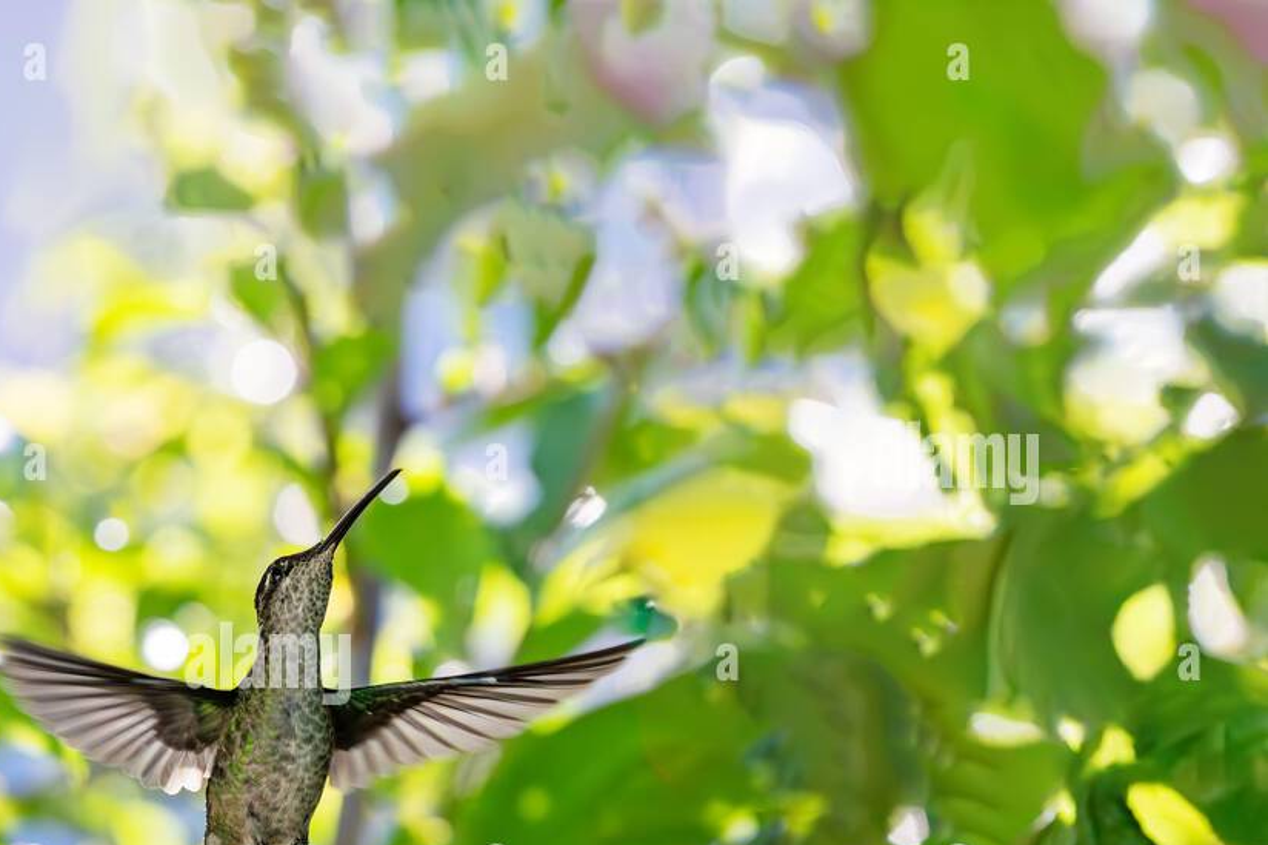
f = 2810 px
> What depth would a depth sensor at the camera report for the hummingbird @ 279,736 (centimeters)? Roughly is fine.
51 centimetres
